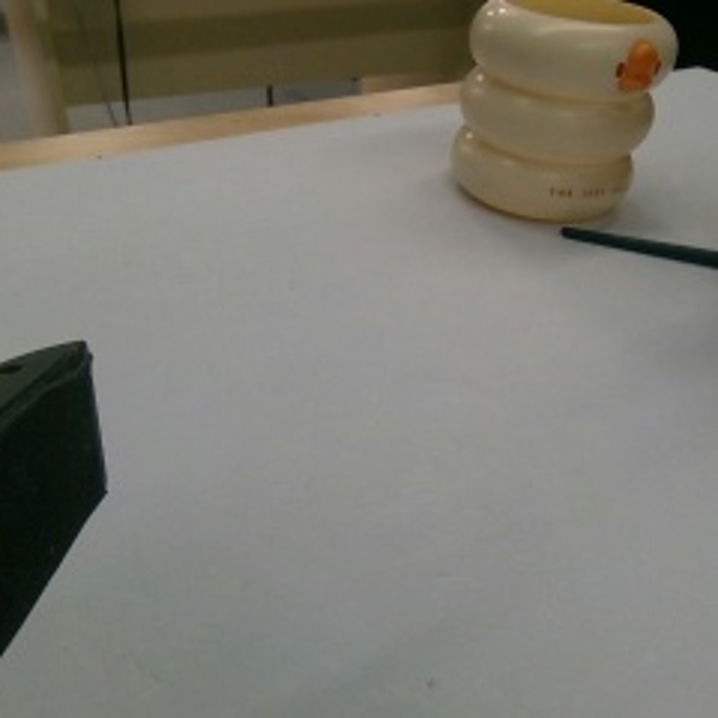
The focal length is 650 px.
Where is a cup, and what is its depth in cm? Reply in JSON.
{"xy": [566, 103], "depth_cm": 31.6}
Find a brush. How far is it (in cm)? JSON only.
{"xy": [707, 258], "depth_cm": 33.0}
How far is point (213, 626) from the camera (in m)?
0.17
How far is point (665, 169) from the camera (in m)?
0.43
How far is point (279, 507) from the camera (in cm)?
19.7
